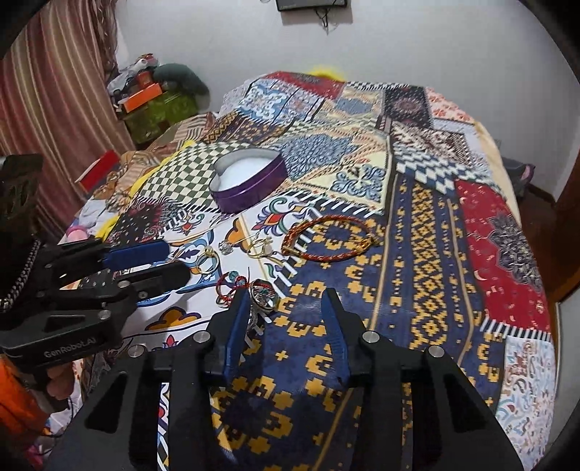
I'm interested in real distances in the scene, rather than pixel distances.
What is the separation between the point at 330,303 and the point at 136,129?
6.242 ft

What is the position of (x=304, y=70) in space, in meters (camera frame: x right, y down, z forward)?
(0.139, -1.059, 1.107)

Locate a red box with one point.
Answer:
(97, 170)

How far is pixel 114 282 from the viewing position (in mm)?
104

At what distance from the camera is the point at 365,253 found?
6.28 inches

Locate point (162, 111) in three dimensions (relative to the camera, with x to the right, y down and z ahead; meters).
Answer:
(-0.847, -0.910, 1.229)

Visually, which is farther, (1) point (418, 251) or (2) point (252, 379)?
(1) point (418, 251)

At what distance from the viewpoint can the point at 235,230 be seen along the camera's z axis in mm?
199

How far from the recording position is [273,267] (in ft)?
0.537

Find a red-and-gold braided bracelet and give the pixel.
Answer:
(328, 238)

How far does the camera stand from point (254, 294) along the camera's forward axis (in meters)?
0.142

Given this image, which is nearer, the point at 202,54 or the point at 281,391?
the point at 281,391

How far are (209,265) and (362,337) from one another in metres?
0.135

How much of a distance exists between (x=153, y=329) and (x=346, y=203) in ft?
0.625

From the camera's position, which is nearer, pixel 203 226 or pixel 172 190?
pixel 203 226

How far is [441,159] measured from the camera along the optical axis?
0.253m

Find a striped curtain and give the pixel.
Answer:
(54, 90)

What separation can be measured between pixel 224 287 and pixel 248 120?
0.478 meters

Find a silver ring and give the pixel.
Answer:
(261, 295)

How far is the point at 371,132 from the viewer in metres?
0.305

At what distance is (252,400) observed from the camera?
0.085 metres

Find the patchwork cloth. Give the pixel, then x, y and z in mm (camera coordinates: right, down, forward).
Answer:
(435, 236), at (142, -3, 174)
